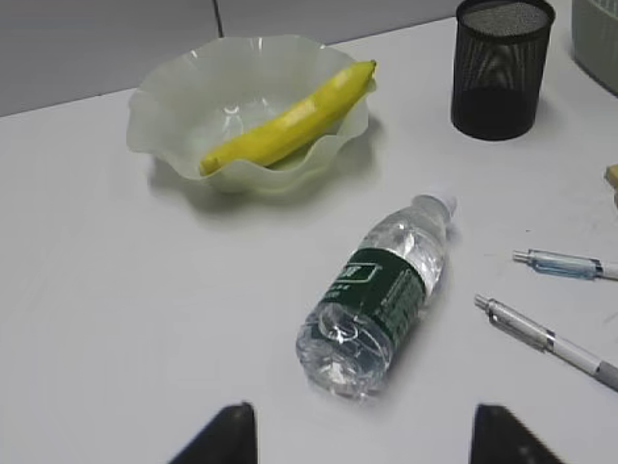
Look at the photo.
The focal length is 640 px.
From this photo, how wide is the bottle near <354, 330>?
56mm.

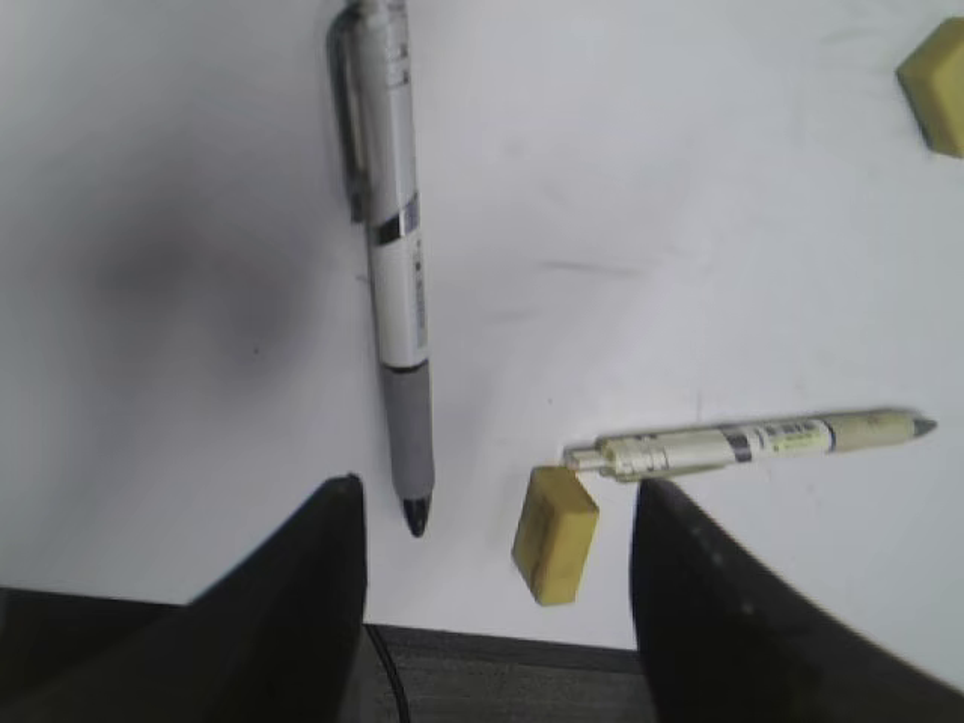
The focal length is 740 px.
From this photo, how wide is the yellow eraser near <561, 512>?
22mm.

